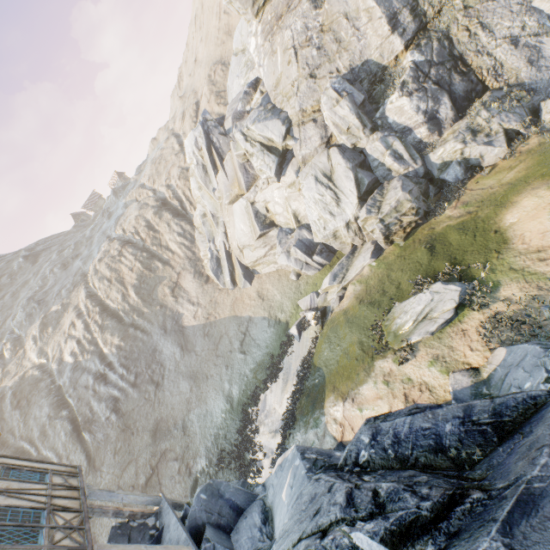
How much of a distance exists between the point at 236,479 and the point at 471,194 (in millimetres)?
21323

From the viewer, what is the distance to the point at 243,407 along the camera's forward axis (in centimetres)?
2025

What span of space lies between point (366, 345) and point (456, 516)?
36.6 ft

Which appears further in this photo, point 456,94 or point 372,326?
point 456,94

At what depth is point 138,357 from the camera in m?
30.1

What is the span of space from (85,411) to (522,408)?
36.2 m

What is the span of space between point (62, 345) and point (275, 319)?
111 feet

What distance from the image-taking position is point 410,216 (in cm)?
1470

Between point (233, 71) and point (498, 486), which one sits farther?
point (233, 71)

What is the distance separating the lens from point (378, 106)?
656 inches

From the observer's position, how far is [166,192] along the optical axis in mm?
40188

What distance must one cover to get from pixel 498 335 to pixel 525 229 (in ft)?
14.5

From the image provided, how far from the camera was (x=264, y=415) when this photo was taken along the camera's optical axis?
61.2 feet

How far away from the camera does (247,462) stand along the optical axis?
1769cm

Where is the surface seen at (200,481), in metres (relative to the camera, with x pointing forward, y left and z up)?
(19.31, 5.22, -14.51)

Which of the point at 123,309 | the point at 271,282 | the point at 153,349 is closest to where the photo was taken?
the point at 271,282

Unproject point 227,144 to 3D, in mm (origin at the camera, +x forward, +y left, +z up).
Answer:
(25422, 4409, 12036)

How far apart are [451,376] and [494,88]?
14.9 metres

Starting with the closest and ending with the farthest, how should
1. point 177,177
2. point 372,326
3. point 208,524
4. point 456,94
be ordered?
point 208,524, point 372,326, point 456,94, point 177,177

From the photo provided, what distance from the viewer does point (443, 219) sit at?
14180mm

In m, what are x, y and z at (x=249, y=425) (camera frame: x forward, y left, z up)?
(19.11, 1.76, -10.48)

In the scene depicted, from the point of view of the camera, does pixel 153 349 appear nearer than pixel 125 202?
Yes

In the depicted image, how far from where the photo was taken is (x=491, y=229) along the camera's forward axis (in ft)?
37.8
